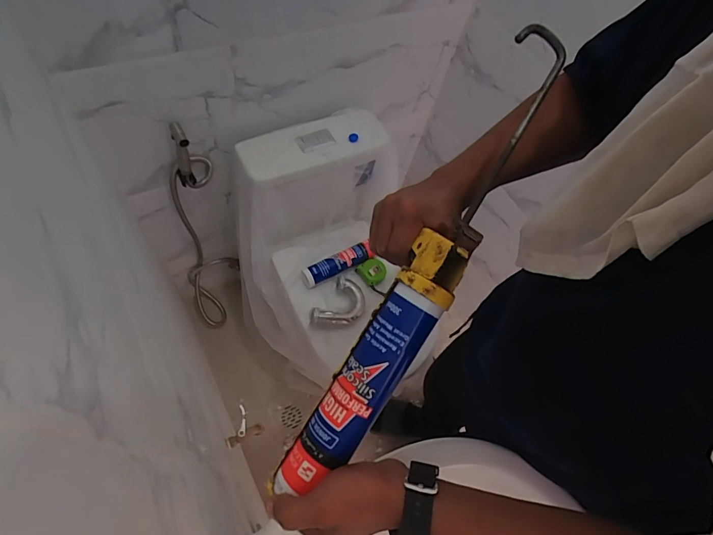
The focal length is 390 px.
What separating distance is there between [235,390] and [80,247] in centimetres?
56.7

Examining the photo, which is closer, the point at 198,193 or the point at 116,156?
the point at 116,156

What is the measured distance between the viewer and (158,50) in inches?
24.59

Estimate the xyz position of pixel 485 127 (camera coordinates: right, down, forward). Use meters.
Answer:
(0.319, -0.347, 0.974)

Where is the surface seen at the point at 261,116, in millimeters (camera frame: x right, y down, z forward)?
(-204, -324, 842)

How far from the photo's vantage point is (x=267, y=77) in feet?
2.501

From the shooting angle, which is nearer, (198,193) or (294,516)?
(294,516)

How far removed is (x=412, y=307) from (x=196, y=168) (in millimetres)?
707

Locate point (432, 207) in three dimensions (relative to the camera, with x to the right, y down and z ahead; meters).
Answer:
(0.075, -0.059, 0.389)

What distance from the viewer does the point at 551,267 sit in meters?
0.327

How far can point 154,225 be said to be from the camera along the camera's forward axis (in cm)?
95.3

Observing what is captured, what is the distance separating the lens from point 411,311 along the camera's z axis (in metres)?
0.326

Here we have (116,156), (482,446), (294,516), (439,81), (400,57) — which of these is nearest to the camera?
(294,516)

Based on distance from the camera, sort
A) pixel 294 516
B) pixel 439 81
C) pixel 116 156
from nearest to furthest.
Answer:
pixel 294 516, pixel 116 156, pixel 439 81

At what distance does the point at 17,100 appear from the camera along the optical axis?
2.470 ft

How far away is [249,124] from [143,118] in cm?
20.8

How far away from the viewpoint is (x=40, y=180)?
39.85 inches

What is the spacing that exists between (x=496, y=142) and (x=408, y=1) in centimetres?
51.2

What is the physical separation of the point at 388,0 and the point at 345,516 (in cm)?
81.1

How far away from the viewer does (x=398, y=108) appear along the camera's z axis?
3.427 ft

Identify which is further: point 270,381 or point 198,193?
point 270,381

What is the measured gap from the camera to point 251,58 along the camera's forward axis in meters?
0.700

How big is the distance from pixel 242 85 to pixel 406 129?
0.534m
